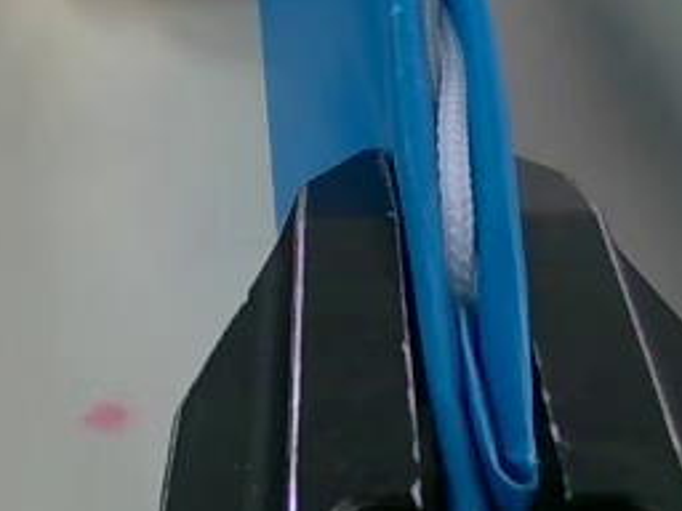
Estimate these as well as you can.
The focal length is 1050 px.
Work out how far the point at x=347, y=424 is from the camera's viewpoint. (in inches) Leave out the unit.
2.5
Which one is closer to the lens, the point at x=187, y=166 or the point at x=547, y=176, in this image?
point at x=547, y=176
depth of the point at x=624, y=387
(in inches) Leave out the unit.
2.6
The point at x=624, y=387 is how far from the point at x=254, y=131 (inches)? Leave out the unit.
5.1
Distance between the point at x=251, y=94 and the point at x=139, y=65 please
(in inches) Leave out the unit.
1.0
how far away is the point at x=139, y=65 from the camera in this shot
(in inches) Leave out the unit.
7.8
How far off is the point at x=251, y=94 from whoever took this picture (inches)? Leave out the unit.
7.6
